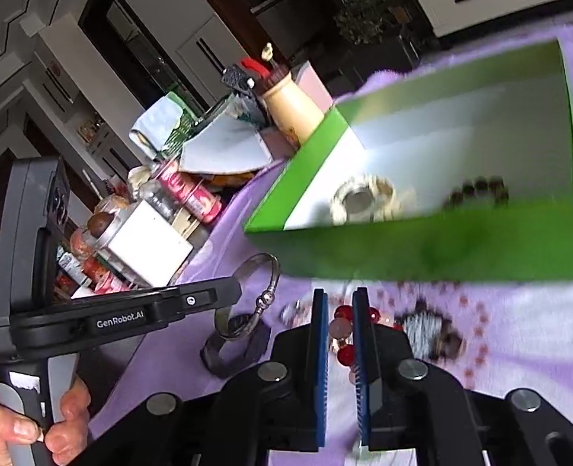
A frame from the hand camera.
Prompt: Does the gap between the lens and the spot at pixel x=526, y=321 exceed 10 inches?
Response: Nope.

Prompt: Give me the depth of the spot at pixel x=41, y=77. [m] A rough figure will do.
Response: ~3.42 meters.

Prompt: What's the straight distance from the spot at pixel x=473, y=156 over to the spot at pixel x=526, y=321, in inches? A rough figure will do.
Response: ~7 inches.

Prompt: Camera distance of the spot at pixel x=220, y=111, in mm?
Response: ~684 millimeters.

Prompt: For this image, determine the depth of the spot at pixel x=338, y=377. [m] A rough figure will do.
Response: ~0.25 meters.

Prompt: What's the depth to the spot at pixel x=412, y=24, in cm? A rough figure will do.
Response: ~166 centimeters.

